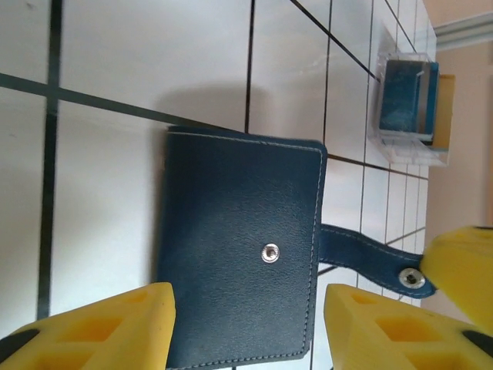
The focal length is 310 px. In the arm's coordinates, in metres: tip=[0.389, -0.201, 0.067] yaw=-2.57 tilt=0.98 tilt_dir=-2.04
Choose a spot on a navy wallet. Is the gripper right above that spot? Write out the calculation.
Navy wallet: pixel (245, 239)
Where the gripper would land: (149, 267)
Gap right in the picture: about 0.032 m
Gap up in the picture: about 0.009 m
Picture right, in the arm's axes = (cos(yaw), sin(yaw)) = (cos(-2.57), sin(-2.57)) = (-0.841, -0.541)
Picture up, in the arm's axes = (-sin(yaw), cos(yaw)) = (0.541, -0.841)
Move = gap right * picture right + gap up * picture up = 0.032 * (-0.841, -0.541) + 0.009 * (0.541, -0.841) = (-0.022, -0.025) m
Target = tip + move = (0.389, -0.201) + (-0.022, -0.025) = (0.367, -0.226) m
Distance to move = sqrt((-0.022)^2 + (-0.025)^2) = 0.033 m
Lined up (within 0.02 m)? 0.033 >= 0.02, so no
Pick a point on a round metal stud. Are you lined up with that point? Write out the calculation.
Round metal stud: pixel (271, 250)
Where the gripper would land: (149, 267)
Gap right in the picture: about 0.042 m
Gap up in the picture: about 0.004 m
Picture right, in the arm's axes = (cos(yaw), sin(yaw)) = (cos(-2.57), sin(-2.57)) = (-0.841, -0.541)
Picture up, in the arm's axes = (-sin(yaw), cos(yaw)) = (0.541, -0.841)
Move = gap right * picture right + gap up * picture up = 0.042 * (-0.841, -0.541) + 0.004 * (0.541, -0.841) = (-0.033, -0.026) m
Target = tip + move = (0.389, -0.201) + (-0.033, -0.026) = (0.356, -0.227) m
Distance to move = sqrt((-0.033)^2 + (-0.026)^2) = 0.042 m
Lined up (within 0.02 m)? 0.042 >= 0.02, so no
